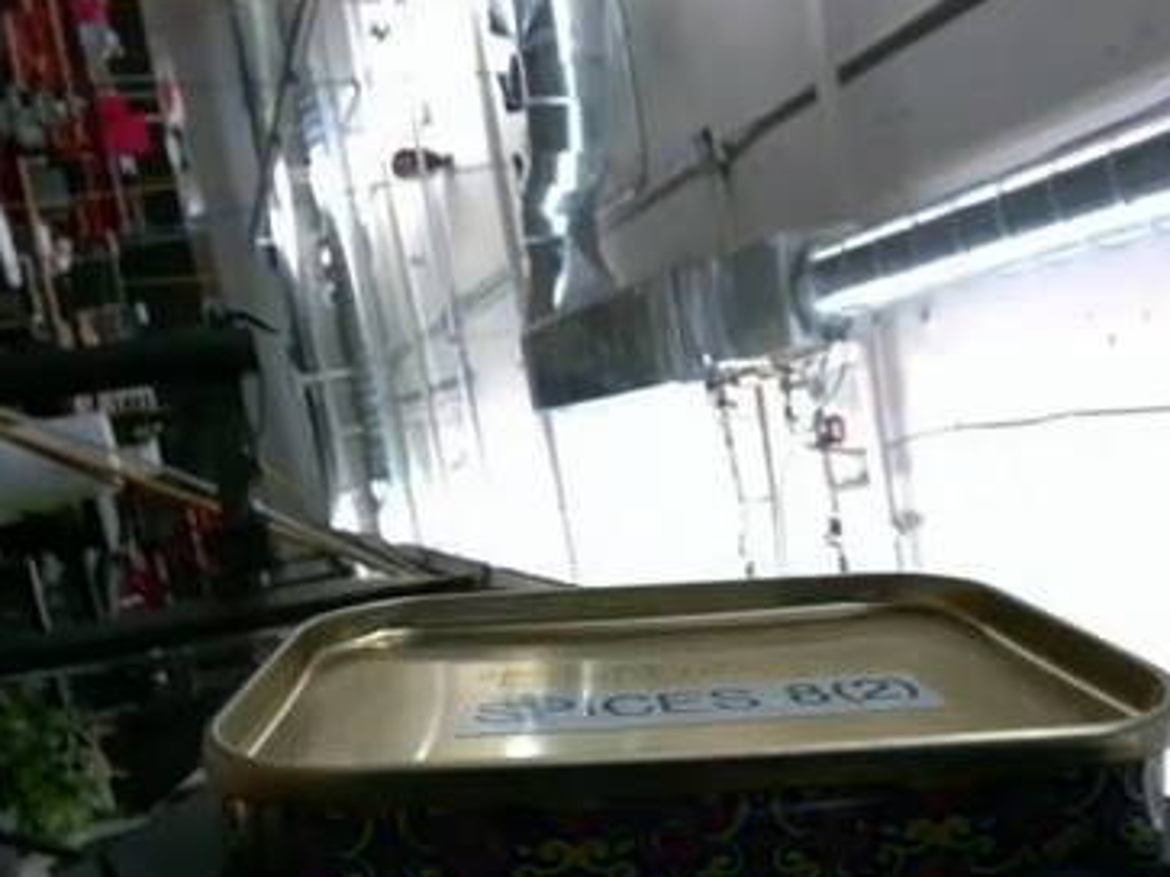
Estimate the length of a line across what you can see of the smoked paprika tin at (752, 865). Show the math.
Real size ≈ 6.0 cm
Edge pixels: (273, 871), (1159, 860)
Size in pixels = √((1159 - 273)² + (871 - 860)²) = 886 px
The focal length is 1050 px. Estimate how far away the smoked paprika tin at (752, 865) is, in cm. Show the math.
Distance from the camera = focal length · real size / size in pixels = 1050 · 6.0 / 886 = 7.1 cm
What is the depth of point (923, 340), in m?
2.796
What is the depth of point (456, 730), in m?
0.078
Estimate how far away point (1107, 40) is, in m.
2.092
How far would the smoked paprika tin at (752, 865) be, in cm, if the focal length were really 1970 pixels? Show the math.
Distance from the camera = focal length · real size / size in pixels = 1970 · 6.0 / 886 = 13.3 cm
